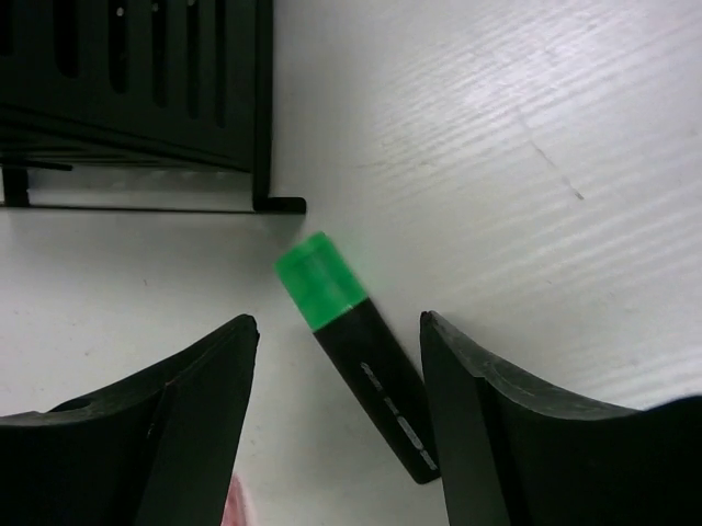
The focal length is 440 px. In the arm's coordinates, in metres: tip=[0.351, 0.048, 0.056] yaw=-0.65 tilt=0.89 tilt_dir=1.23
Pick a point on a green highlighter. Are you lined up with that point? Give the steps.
Green highlighter: pixel (330, 296)
Spot straight below the gripper: (356, 314)
Error right in the image ~ -0.010 m
Error up in the image ~ 0.007 m
Image right, in the arm's axes = (cos(yaw), sin(yaw)) = (cos(-0.65), sin(-0.65)) = (0.796, -0.605)
Image up, in the arm's axes = (-sin(yaw), cos(yaw)) = (0.605, 0.796)
Move = error right * image right + error up * image up = -0.010 * (0.796, -0.605) + 0.007 * (0.605, 0.796) = (-0.004, 0.012) m
New position = tip + move = (0.351, 0.048) + (-0.004, 0.012) = (0.347, 0.060) m
Length of the move = sqrt((-0.004)**2 + 0.012**2) = 0.013 m
Lined up (within 0.02 m)? 0.013 < 0.02, so yes
